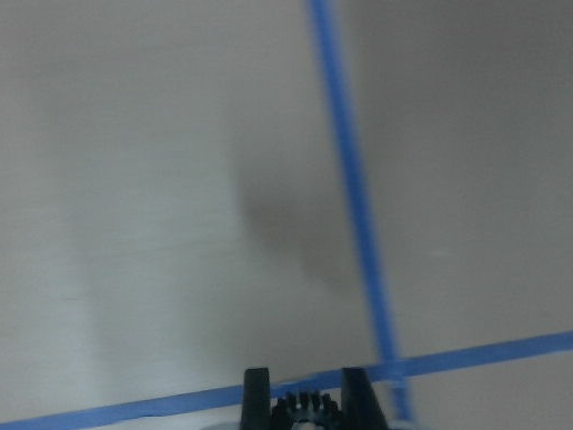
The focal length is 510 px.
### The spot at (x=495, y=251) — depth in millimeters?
254 millimetres.

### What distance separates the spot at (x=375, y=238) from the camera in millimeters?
251 millimetres.

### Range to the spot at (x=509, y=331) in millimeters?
260 millimetres.

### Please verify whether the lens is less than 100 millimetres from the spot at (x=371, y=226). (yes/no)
No.

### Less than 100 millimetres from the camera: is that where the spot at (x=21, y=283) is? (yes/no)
No.

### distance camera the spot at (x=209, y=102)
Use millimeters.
238 millimetres.

